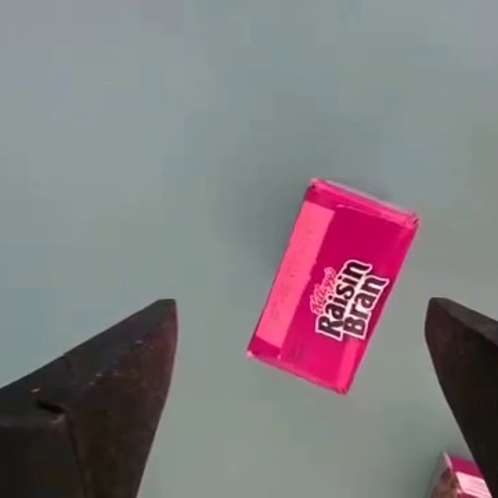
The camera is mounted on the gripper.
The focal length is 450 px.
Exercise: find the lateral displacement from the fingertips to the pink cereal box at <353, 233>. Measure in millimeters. right by 18 mm
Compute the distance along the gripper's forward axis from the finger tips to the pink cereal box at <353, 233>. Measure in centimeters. approximately 5.4 cm
